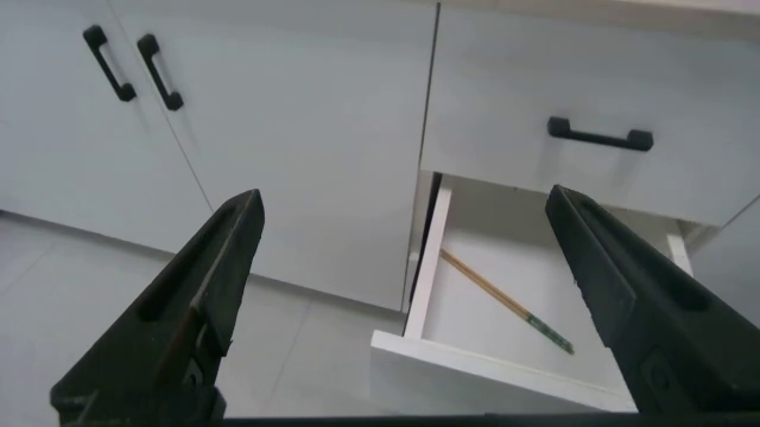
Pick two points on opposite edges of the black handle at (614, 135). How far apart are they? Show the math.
Physical span: about 10.4 cm
Edge pixels: (548, 125), (654, 142)
Span in pixels = sqrt((654 - 548)^2 + (142 - 125)^2) = 107 px
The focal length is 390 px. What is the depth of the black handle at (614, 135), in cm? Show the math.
Distance = focal length * physical span / span in pixels = 390 * 10.4 / 107 = 37.9 cm
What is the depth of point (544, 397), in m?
0.344
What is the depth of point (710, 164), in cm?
38.1
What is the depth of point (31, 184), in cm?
79.9
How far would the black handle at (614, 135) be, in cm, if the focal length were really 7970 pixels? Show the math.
Distance = focal length * physical span / span in pixels = 7970 * 10.4 / 107 = 774.7 cm
